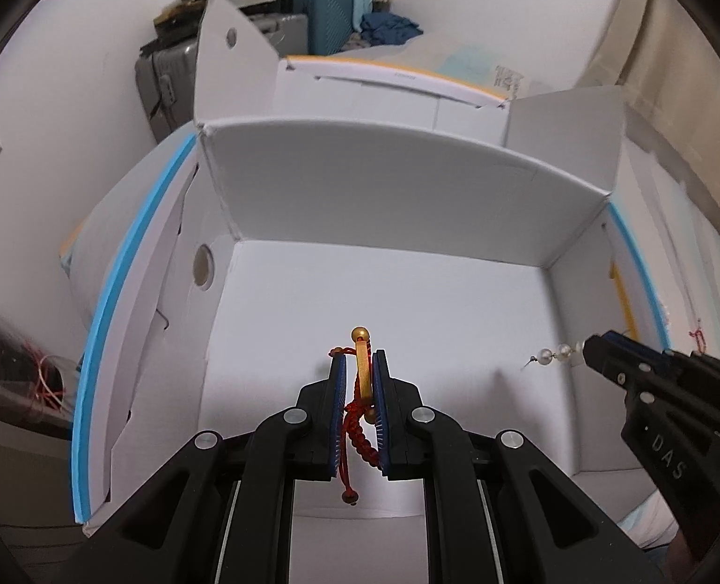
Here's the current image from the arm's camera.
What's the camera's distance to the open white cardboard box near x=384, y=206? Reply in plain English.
About 0.214 m.
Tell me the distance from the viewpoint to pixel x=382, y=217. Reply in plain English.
0.224 m, roughly.
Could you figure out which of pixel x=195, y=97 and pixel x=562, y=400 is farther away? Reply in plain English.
Pixel x=562, y=400, by depth.
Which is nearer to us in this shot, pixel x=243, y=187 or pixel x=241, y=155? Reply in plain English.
The nearer one is pixel x=241, y=155.
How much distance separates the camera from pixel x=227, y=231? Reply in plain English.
I'd estimate 0.226 m.
